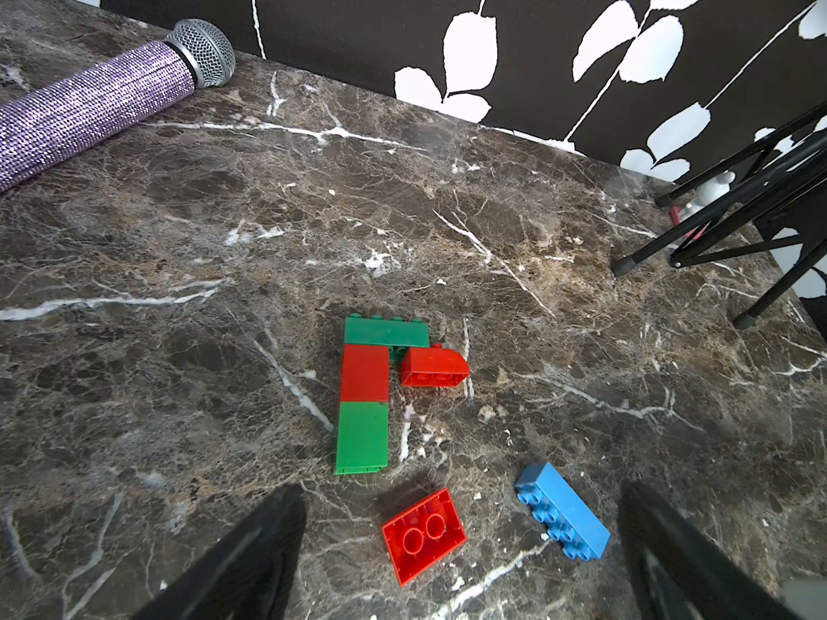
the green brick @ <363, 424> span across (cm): 3
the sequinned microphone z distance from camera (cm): 29
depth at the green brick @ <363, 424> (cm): 23
